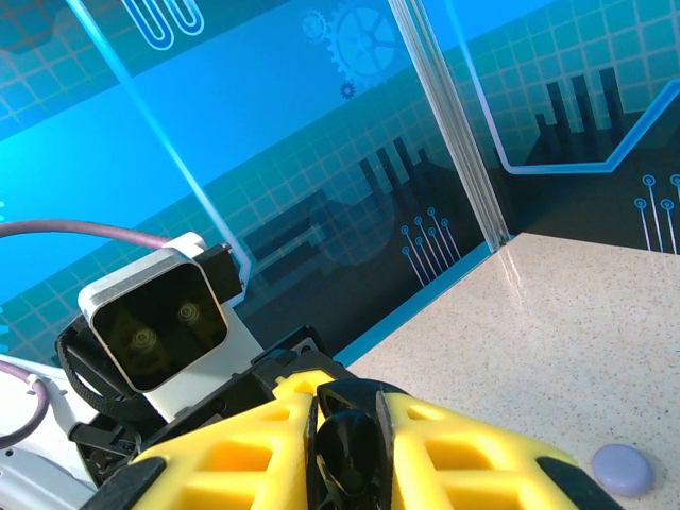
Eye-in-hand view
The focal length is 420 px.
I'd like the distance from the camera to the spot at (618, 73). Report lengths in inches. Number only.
21.9

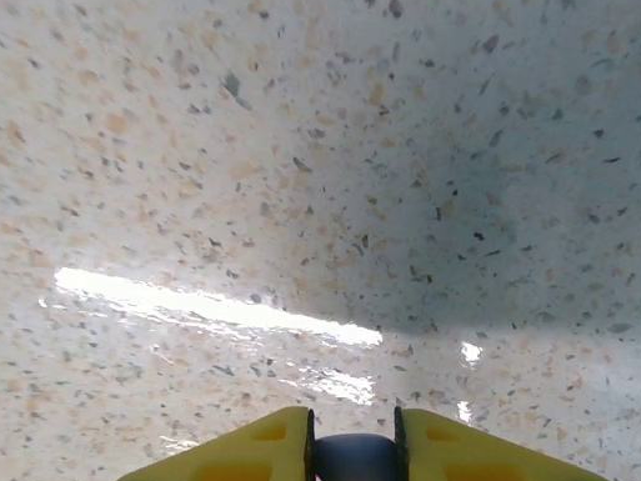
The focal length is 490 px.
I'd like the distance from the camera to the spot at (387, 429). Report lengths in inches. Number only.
4.8

